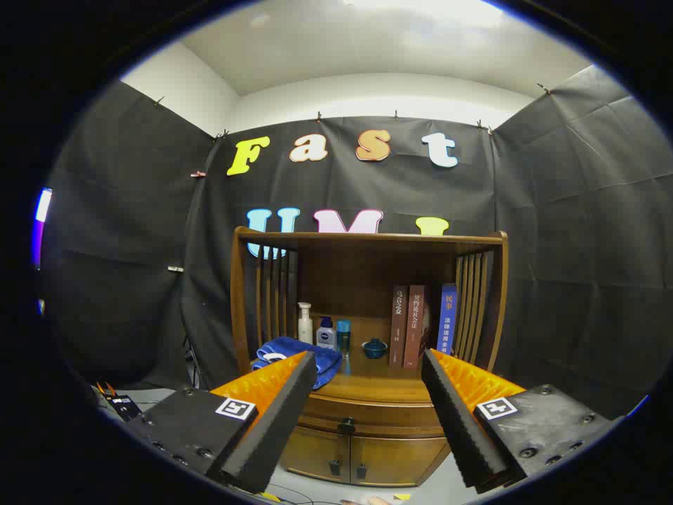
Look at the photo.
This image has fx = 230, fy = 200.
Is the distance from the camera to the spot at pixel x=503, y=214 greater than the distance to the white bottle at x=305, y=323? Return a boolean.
True
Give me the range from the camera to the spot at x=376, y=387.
About 16.6 in from the camera.
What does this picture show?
A fisheye view past two gripper jaws shows a wooden cabinet with books, bottles, a small bowl and a blue cloth on it, in front of black curtains decorated with colourful letters.
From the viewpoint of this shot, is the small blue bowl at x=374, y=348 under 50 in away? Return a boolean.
True
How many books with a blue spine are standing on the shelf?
There is one book with a blue spine.
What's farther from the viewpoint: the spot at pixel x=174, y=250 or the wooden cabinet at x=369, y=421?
The spot at pixel x=174, y=250 is further.
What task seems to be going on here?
Possibly approaching the cabinet to handle an item
